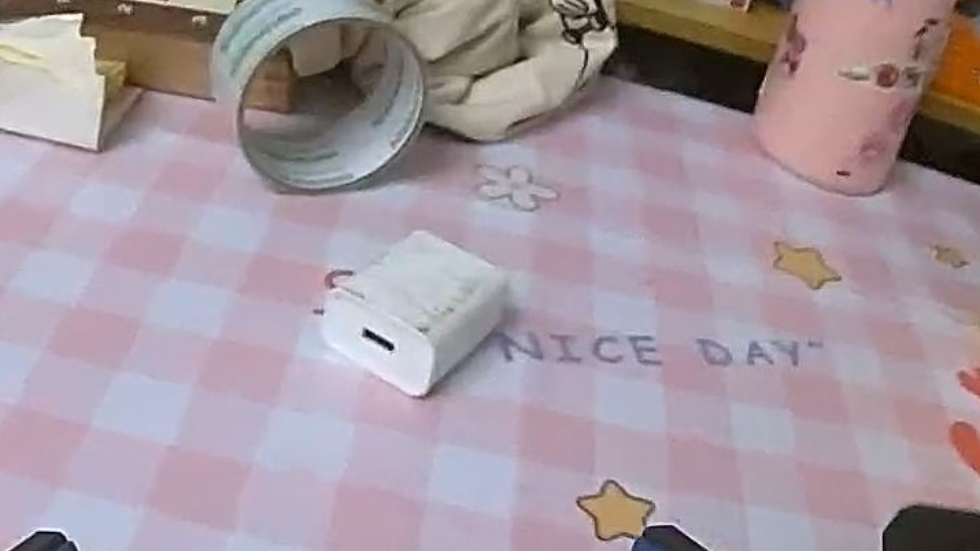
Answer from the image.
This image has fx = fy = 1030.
[request] With pixel x growing to the right, is the x of the pink cylinder near (865, 26) minus the x of the white charger block near (421, 309) positive or negative?
[reply] positive
[request] Should a gripper that must stay clear of the white charger block near (421, 309) avoid moving left from the pink cylinder near (865, 26), as seen by the camera?
[reply] yes
[request] Of the right or left border of the picture, which does the white tissue box near (36, 81) sit away from?
[reply] right
[request] Which image direction, left or right, takes a centred tool toward the white tissue box near (36, 81)?
[reply] left
